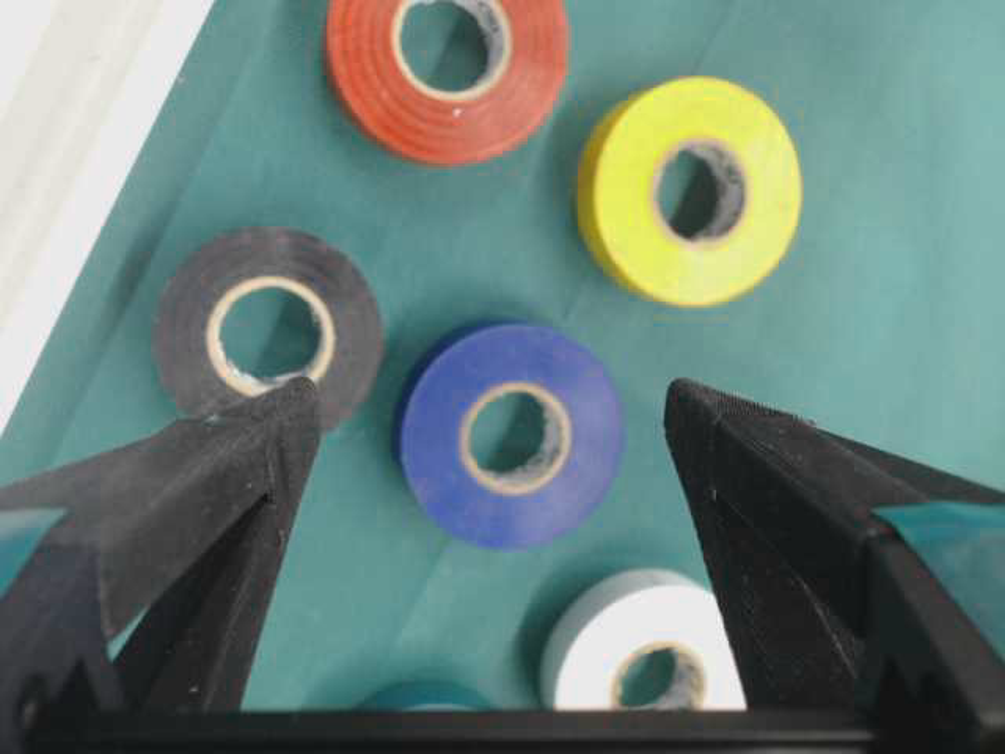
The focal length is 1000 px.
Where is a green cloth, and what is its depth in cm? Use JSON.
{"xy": [870, 336], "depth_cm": 37.6}
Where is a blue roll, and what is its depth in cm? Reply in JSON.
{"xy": [518, 509], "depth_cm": 32.8}
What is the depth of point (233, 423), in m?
0.137
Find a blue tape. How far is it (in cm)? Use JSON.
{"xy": [424, 695], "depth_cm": 33.6}
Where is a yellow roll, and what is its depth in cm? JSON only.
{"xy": [713, 118], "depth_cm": 32.8}
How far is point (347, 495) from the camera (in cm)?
33.1
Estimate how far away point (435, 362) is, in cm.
31.5
